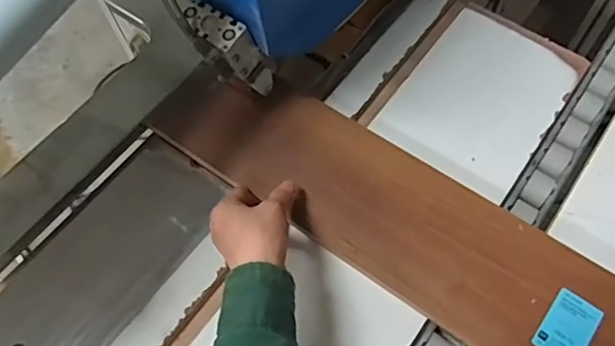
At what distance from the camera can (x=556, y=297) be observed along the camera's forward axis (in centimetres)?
45.8

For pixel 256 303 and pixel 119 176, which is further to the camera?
pixel 119 176

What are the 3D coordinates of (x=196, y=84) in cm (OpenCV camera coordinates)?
(-11.8, -9.5, 57.5)

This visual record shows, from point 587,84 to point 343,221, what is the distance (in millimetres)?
339

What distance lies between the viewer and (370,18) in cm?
65.8

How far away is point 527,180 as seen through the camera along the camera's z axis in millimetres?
543

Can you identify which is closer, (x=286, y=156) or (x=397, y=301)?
(x=397, y=301)

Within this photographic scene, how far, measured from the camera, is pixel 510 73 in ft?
1.930

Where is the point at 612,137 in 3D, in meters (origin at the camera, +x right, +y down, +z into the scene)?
(0.336, -0.039, 0.557)

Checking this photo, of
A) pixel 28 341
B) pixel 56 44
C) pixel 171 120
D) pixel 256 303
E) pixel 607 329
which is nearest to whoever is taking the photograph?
pixel 256 303

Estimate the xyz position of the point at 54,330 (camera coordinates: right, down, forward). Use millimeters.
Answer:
(-236, 148, 507)

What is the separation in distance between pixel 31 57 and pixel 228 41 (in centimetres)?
183.1

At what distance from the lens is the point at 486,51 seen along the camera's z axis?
0.603 m

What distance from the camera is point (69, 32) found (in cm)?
204.9

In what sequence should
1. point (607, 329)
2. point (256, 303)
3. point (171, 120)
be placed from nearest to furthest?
1. point (256, 303)
2. point (607, 329)
3. point (171, 120)

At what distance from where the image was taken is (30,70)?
1.998 metres

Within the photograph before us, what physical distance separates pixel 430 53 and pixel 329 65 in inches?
4.68

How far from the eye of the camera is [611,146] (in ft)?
1.813

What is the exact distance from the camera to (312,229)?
1.671 feet

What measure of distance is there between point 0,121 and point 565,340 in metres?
1.892

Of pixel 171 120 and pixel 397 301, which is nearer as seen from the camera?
pixel 397 301

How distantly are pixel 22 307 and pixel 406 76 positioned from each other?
460mm

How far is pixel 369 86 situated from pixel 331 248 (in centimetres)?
20.3
